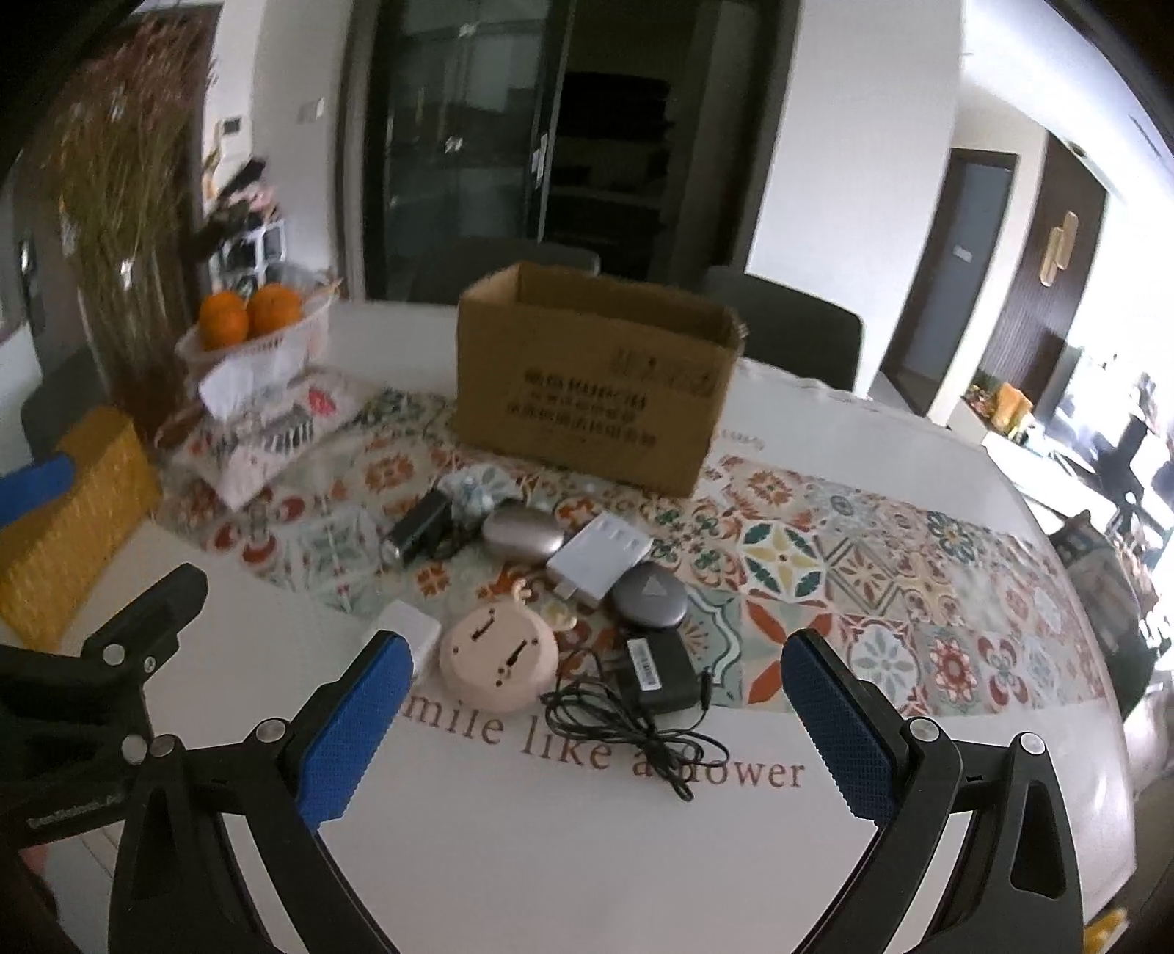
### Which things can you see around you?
I can see a cardboard box, oranges in a basket, a plastic bag, dried stems in a vase, chairs, a round pink object, a black power adapter with a cable, and several small grey, white and black items on a table.

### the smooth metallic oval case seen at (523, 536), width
0.044 meters

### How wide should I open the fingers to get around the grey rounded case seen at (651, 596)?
0.053 meters

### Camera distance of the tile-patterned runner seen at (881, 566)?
0.387 meters

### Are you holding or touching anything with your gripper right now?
No, my gripper's blue-padded jaws are open with nothing between them.

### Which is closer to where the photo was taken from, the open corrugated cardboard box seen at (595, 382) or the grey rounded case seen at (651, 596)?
the grey rounded case

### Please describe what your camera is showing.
An open black gripper with blue pads faces a white table with a colourful tile pattern, where small electronics and other items lie in front of an open cardboard box, with a basket of oranges to the left and a home interior behind.

